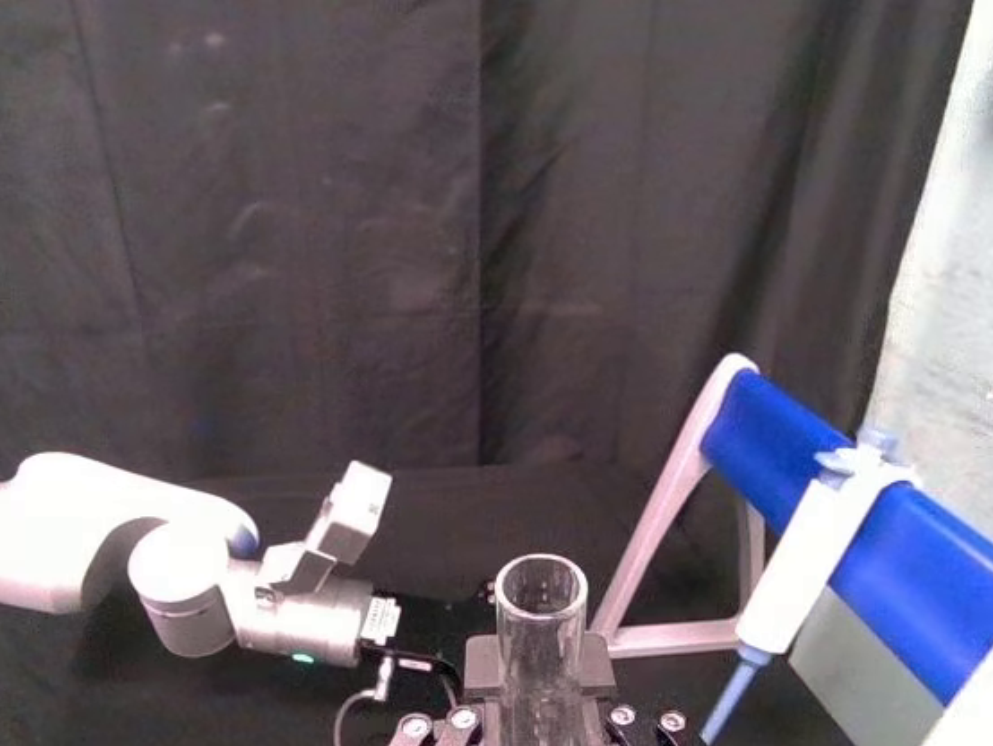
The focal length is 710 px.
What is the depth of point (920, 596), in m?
0.334
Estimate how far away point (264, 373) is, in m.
0.819
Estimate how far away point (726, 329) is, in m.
0.864
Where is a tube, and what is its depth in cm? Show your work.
Position in the image: (542, 590)
Edge pixels: (500, 677), (578, 677)
Size in the image = 578 − 500 = 78 px
True size ≈ 1.8 cm
Distance = focal length × true size ÷ size in the image = 710 × 1.8 ÷ 78 = 16.4 cm
